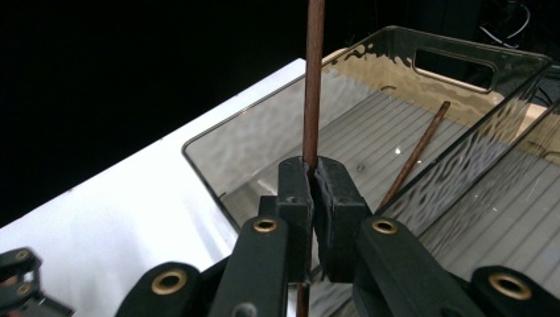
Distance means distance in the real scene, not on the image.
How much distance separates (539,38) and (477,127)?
150.2cm

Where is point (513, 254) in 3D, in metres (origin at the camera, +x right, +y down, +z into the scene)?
(0.161, 0.066, 0.196)

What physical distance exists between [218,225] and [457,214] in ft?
0.642

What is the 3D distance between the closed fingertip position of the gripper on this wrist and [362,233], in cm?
4.8

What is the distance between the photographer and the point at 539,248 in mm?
195

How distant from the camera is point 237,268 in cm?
5.5

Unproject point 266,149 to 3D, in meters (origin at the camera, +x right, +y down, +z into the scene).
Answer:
(-0.014, -0.009, 0.298)

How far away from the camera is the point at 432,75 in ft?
1.012

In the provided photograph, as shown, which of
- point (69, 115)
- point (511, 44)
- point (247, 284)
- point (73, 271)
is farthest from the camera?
point (511, 44)

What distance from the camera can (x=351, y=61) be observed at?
31.1 cm

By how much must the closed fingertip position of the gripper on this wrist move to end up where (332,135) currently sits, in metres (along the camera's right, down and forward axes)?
(0.050, -0.032, 0.207)

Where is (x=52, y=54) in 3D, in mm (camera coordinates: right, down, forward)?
(-385, -176, 483)

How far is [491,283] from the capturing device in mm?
53

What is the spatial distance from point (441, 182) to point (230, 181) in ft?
0.611

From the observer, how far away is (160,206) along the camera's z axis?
0.308m

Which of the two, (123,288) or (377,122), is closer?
(123,288)

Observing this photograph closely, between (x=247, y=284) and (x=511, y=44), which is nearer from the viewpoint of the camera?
(x=247, y=284)

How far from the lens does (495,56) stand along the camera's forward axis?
24.4 cm

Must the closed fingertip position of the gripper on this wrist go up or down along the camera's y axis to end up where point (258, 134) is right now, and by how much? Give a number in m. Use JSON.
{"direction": "up", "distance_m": 0.031}

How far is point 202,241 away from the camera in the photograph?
0.867 feet

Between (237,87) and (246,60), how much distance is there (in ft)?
0.241

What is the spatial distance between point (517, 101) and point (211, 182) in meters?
0.257

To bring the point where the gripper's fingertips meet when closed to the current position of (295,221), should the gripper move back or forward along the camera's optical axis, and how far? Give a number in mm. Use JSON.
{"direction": "back", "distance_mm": 40}

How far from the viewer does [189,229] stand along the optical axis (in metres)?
0.277

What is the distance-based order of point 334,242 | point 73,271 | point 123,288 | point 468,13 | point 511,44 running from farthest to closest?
point 511,44 → point 468,13 → point 73,271 → point 123,288 → point 334,242

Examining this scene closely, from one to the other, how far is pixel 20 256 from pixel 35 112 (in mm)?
439

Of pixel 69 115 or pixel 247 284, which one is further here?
pixel 69 115
